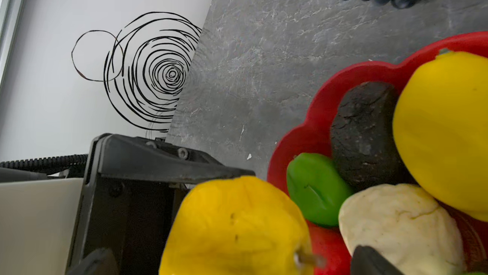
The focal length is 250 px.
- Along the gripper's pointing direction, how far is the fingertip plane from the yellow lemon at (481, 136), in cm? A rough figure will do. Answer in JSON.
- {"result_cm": 4}
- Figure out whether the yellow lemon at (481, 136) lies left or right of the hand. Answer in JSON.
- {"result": "right"}
